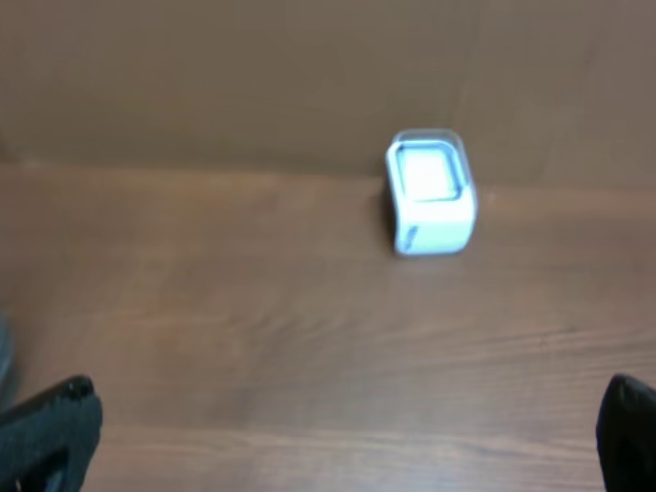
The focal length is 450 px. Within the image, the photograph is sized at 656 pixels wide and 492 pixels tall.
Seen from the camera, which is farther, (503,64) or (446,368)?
(503,64)

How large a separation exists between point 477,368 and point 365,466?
0.15m

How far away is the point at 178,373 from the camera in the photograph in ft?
1.36

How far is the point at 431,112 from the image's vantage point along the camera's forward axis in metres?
0.58

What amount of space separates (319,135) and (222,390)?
0.37 metres

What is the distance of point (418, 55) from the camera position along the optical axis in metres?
0.53

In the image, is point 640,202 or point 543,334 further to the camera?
point 640,202

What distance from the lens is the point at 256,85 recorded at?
1.879ft

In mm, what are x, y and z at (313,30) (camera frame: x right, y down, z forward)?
(-17, -253, 520)

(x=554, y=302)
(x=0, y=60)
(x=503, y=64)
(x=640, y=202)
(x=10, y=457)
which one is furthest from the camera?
(x=640, y=202)

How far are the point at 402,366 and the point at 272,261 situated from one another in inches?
7.53

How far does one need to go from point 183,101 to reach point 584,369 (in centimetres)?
57.0

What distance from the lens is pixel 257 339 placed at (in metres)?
0.44

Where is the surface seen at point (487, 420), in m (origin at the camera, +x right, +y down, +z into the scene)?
(0.142, 0.155, 0.395)

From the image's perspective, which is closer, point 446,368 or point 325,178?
point 446,368

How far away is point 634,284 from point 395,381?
324 mm

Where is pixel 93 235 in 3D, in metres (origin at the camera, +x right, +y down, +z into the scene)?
(-0.287, -0.013, 0.538)

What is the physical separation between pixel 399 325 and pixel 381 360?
1.84 inches

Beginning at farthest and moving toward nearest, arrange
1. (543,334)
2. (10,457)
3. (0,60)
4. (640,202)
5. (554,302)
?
(640,202), (0,60), (554,302), (543,334), (10,457)

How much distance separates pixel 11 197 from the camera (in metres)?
0.58

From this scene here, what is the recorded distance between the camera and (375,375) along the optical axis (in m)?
0.42

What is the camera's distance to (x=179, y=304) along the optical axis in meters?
0.47

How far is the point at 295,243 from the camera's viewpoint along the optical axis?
544mm
